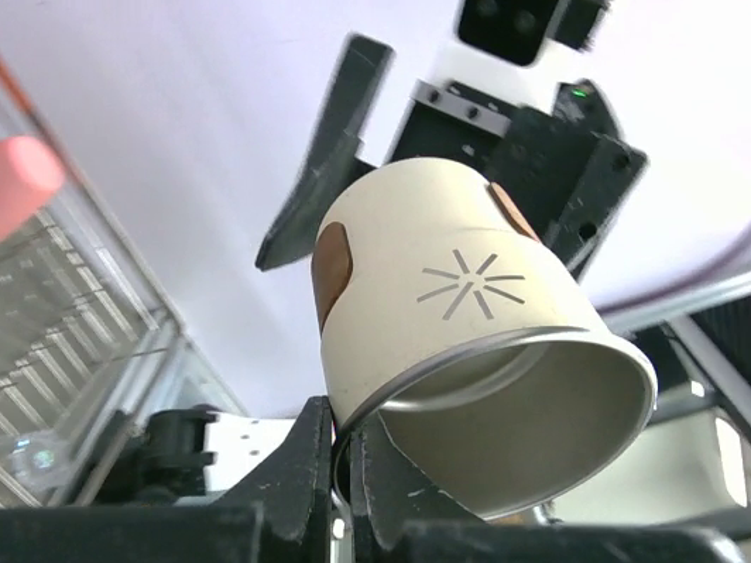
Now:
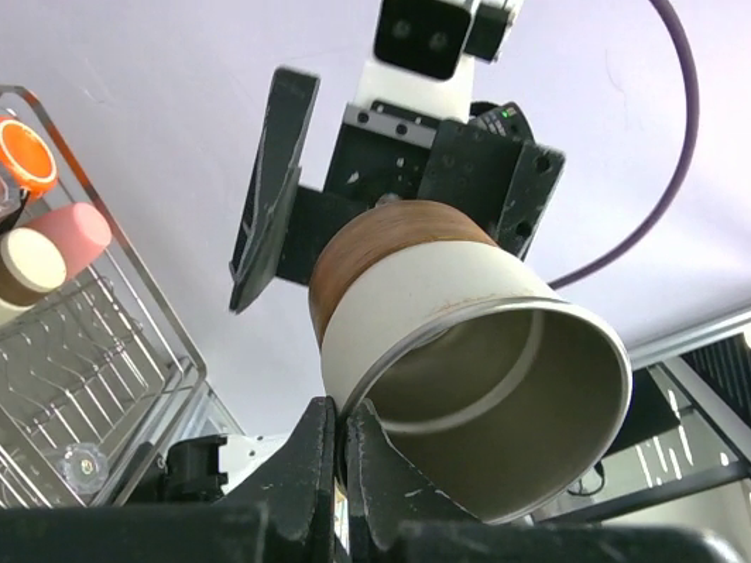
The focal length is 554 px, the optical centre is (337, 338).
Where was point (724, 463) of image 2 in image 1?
[698, 393]
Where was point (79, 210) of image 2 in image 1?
[20, 147]
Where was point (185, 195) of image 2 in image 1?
[150, 125]
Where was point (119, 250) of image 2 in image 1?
[74, 192]
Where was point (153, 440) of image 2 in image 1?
[125, 408]
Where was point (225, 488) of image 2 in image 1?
[211, 472]
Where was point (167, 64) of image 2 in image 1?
out of view
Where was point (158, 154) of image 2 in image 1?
[116, 74]
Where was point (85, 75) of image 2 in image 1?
out of view
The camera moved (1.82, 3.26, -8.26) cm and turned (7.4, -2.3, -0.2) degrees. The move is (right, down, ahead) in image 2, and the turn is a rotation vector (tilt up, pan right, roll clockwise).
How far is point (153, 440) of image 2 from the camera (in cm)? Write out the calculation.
Same point in image 1: (125, 408)
Lens distortion: small
Without the rotation = (125, 408) rotated by (-7.4, 2.3, 0.2) degrees = (145, 480)
Parallax in y = 480 - 440 = 40 px
Pixels from centre = 480 - 338 = 142 px
Depth = (focal length * move down - pixels from centre * move ahead) / parallax = (554 * 3.26 - 142 * (-8.26)) / 40 = (1806.04 - (-1172.92)) / 40 = 2978.96 / 40 = 74.5 cm
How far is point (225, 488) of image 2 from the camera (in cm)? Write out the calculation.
Same point in image 1: (211, 472)
Lens distortion: small
Without the rotation = (211, 472) rotated by (-7.4, 2.3, 0.2) degrees = (229, 549)
Parallax in y = 549 - 488 = 61 px
Pixels from centre = 549 - 338 = 211 px
Depth = (focal length * move down - pixels from centre * move ahead) / parallax = (554 * 3.26 - 211 * (-8.26)) / 61 = (1806.04 - (-1742.86)) / 61 = 3548.9 / 61 = 58.2 cm
